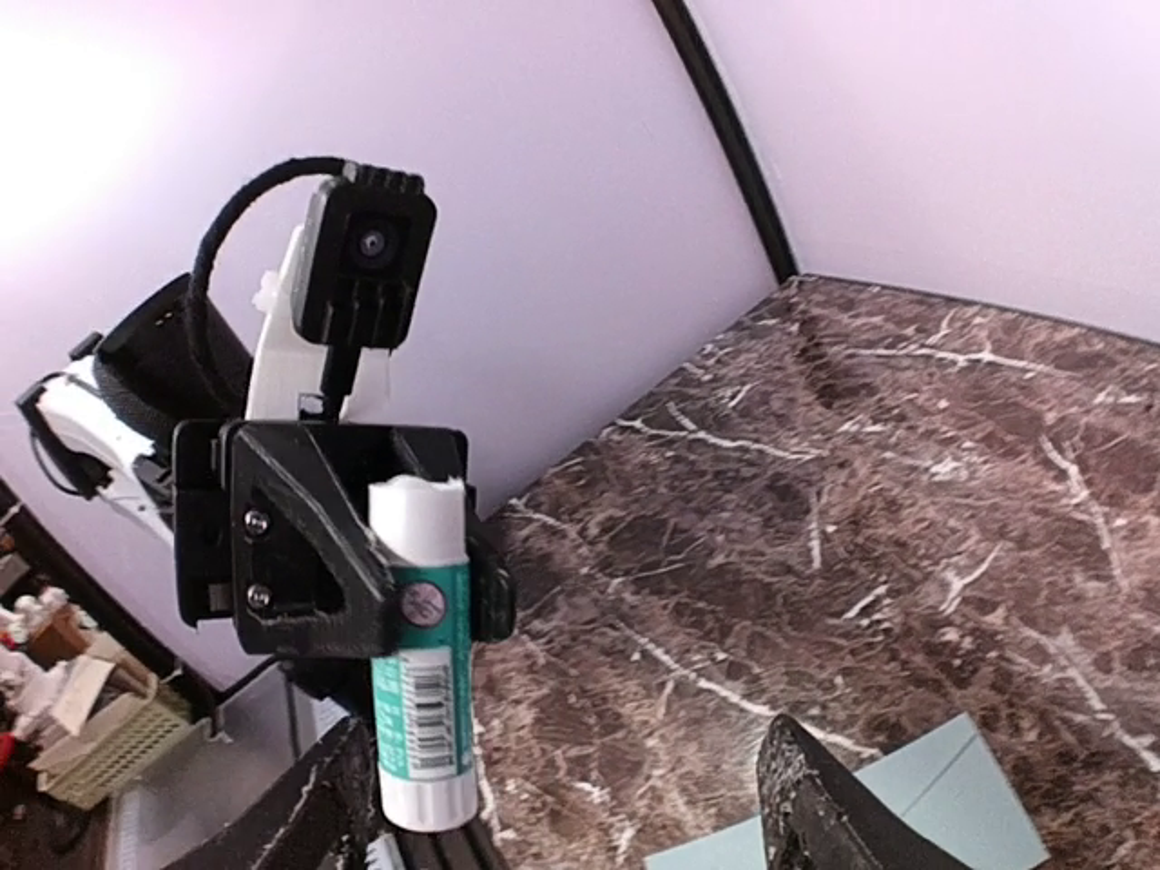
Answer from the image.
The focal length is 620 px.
Query: Looking at the white ribbed cap at pixel column 412, row 512, how wide is it? Measure in cm.
Result: Approximately 2.1 cm.
